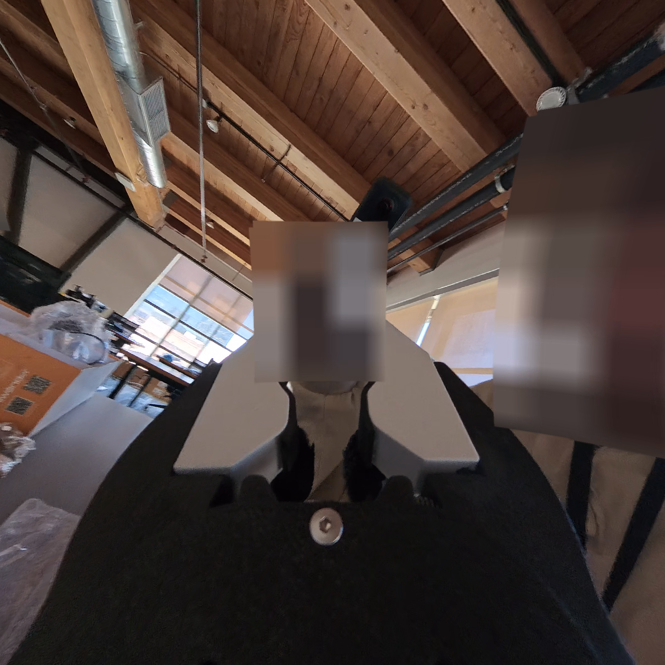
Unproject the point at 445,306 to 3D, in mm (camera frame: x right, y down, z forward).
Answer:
(1153, -271, 2854)

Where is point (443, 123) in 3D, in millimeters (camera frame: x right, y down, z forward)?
(783, -1481, 1974)

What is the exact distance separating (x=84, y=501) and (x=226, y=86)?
3.45 m

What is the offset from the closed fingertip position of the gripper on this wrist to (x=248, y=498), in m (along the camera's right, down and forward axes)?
(-0.017, 0.048, -0.096)

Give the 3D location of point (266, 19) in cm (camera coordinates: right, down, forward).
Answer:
(-53.0, -251.8, 224.2)

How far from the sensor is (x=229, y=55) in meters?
2.61

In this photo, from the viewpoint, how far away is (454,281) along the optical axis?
278.2cm

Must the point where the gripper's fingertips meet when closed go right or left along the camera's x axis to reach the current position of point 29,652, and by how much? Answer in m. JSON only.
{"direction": "left", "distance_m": 0.044}

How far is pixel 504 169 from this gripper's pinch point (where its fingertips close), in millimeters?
2440

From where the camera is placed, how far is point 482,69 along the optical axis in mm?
1870

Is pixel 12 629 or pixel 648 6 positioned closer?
pixel 12 629

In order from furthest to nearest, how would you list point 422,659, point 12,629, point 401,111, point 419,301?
point 419,301
point 401,111
point 12,629
point 422,659

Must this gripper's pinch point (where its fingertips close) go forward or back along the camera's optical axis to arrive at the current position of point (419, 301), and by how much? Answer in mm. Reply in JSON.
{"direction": "forward", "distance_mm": 3075}

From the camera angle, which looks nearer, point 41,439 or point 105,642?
point 105,642

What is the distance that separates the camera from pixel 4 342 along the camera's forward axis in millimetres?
289

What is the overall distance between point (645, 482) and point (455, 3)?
7.402 ft

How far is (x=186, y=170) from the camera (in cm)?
456.2

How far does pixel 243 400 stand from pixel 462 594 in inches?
2.42

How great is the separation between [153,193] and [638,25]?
5923mm

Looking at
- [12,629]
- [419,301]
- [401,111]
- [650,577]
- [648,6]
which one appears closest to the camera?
[12,629]

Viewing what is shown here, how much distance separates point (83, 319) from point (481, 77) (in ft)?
8.72

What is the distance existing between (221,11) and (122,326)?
154.61 inches

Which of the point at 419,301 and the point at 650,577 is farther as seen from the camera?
the point at 419,301

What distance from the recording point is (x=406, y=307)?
3.44 meters

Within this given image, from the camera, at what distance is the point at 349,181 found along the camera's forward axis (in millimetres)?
2993

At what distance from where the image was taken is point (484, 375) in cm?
202.2

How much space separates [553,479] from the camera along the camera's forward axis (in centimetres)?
27.3
